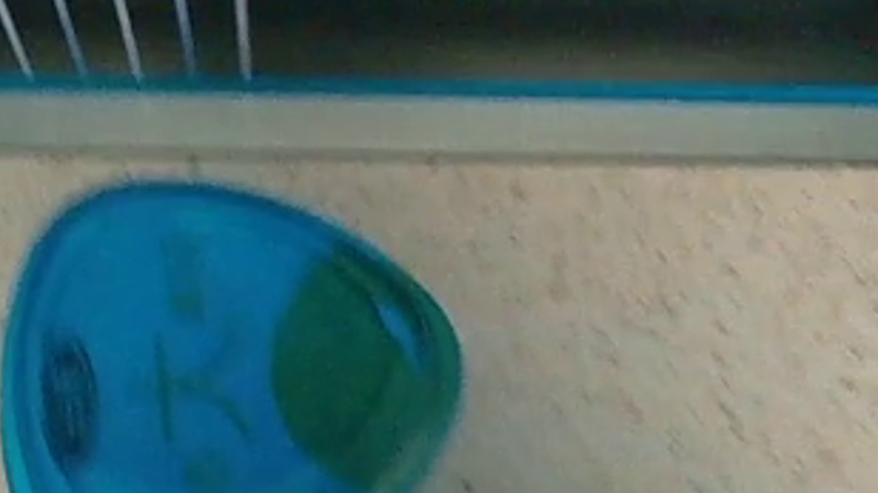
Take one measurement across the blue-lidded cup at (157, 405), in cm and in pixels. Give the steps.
Actual span ≈ 9.3 cm
Edge pixels: (7, 468), (426, 294)
Span in the image = √((426 - 7)² + (468 - 294)²) = 454 px
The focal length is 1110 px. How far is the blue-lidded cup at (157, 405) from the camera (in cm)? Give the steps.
Depth = focal length · actual span / span in the image = 1110 · 9.3 / 454 = 22.7 cm
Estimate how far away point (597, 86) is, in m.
0.379
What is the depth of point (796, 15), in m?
0.352
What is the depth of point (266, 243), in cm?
23.9
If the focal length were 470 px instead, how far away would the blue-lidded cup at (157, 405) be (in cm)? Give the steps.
Depth = focal length · actual span / span in the image = 470 · 9.3 / 454 = 9.6 cm
